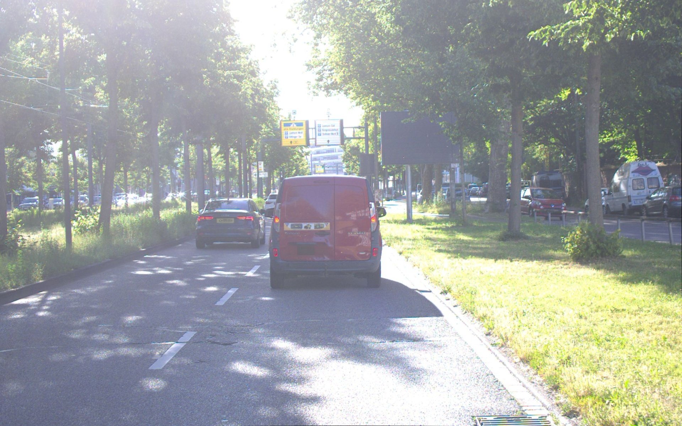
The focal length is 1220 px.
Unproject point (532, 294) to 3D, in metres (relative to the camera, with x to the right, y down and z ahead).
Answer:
(2.53, 1.12, 15.92)

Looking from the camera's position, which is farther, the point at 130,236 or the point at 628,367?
the point at 130,236

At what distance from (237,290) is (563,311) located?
263 inches

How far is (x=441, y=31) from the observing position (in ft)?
108

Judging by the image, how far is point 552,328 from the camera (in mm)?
12255

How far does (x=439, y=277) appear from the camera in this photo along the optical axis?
67.5 feet

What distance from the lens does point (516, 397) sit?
30.2 ft

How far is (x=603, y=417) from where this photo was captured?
7.77 metres

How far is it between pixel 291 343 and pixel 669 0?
5072 mm

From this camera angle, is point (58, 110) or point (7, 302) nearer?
point (7, 302)

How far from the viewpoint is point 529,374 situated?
10093 mm

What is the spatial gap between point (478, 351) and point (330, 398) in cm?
292

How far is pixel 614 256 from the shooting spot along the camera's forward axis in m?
22.1

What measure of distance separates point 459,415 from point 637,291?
7997 millimetres

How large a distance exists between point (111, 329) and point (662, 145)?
64130 millimetres

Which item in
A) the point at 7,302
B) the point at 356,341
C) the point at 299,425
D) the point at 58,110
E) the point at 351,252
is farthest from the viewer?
the point at 58,110

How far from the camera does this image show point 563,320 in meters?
12.9

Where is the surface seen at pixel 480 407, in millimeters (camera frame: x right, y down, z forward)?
(1030, 1431, 8831)

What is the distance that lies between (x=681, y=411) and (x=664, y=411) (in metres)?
0.21

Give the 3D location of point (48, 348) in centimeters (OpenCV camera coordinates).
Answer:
(-289, 138, 1214)

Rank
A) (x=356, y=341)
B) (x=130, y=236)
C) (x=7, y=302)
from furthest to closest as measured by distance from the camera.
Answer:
(x=130, y=236) → (x=7, y=302) → (x=356, y=341)

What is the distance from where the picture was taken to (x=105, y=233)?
99.0 feet
